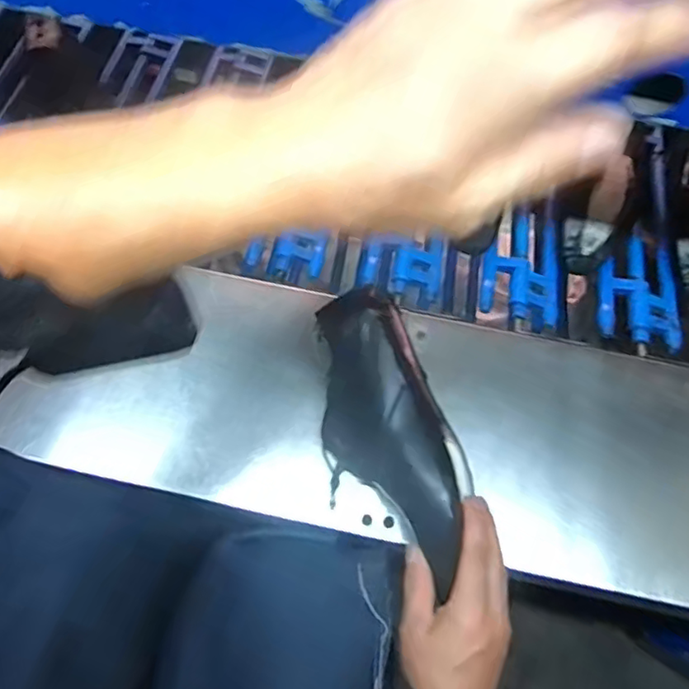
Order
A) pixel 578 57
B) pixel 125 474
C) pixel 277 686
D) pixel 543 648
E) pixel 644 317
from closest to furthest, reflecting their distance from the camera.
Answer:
pixel 578 57 → pixel 277 686 → pixel 125 474 → pixel 644 317 → pixel 543 648

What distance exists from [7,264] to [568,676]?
1.345 metres

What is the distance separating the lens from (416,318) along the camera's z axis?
640 mm

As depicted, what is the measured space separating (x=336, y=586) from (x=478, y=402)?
24.2 centimetres

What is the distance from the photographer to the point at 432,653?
0.456m

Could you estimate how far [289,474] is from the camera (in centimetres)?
57.9

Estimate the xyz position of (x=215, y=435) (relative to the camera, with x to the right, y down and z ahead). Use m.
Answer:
(-0.132, 0.089, 0.595)

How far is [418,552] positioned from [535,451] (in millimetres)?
187

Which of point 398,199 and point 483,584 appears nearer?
point 398,199

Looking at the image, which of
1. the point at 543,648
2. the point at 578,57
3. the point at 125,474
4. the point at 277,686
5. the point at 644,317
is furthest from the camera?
the point at 543,648

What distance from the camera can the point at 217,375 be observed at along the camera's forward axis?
609mm

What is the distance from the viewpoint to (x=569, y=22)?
156 mm

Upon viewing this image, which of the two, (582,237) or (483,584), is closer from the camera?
(483,584)

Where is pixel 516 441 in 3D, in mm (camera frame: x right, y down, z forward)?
(177, 96, 612)

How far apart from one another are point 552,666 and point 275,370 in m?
0.965

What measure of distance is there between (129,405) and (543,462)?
0.423m

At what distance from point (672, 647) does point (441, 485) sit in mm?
1085

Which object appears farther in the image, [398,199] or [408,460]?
[408,460]

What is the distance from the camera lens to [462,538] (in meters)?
0.474

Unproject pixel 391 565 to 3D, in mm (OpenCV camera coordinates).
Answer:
(39, 183, 511)

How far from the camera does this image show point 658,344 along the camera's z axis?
72.0 centimetres

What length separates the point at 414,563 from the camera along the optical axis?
19.20 inches

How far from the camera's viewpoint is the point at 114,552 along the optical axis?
0.517m
